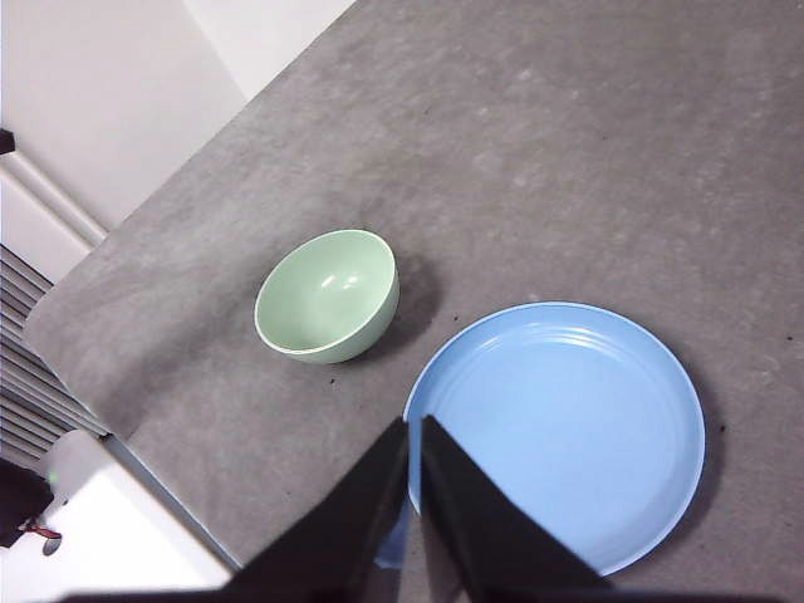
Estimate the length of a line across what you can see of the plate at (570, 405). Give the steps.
Actual size ≈ 19.5 cm
Opposite edges: (419, 377), (698, 475)
Size in pixels = sqrt((698 - 419)^2 + (475 - 377)^2) = 296 px
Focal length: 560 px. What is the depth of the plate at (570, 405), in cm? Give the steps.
Distance = focal length * actual size / size in pixels = 560 * 19.5 / 296 = 36.9 cm
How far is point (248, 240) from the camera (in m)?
0.661
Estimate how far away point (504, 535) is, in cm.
7.6
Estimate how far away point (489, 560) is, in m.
0.071
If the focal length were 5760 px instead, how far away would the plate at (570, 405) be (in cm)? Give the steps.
Distance = focal length * actual size / size in pixels = 5760 * 19.5 / 296 = 379.5 cm
